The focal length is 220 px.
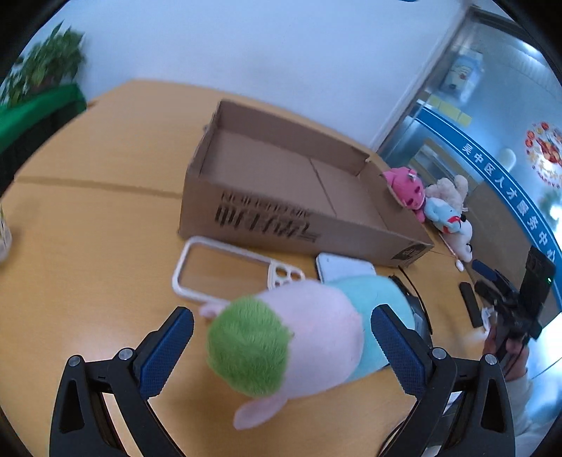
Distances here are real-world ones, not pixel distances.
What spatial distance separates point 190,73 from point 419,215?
1.08 m

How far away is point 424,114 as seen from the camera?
86.5 cm

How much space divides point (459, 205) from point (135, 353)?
1012mm

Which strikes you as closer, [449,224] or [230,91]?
[449,224]

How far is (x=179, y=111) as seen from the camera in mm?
452

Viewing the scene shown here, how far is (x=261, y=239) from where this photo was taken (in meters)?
0.25

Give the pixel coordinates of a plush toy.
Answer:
[299, 334]

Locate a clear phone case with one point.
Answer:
(225, 274)

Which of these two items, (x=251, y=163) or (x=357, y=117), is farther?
(x=357, y=117)

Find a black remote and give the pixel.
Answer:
[471,309]

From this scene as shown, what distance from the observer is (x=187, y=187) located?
17.9 centimetres

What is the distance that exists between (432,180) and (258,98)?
94.4cm

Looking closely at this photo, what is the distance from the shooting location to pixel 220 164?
349 millimetres

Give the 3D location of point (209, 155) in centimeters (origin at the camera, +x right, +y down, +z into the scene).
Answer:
(-13.1, -16.0, 35.5)

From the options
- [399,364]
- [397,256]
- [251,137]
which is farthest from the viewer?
[251,137]

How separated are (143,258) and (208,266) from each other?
7.5 cm

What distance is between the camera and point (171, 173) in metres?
0.29

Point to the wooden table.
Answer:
(88,246)

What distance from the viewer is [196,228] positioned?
0.22 meters

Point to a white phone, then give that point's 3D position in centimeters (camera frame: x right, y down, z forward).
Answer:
(346, 269), at (8.9, 3.6, 28.4)

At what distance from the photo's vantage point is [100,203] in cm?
20.7

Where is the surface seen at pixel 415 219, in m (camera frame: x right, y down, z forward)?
(0.295, -0.052, 0.408)
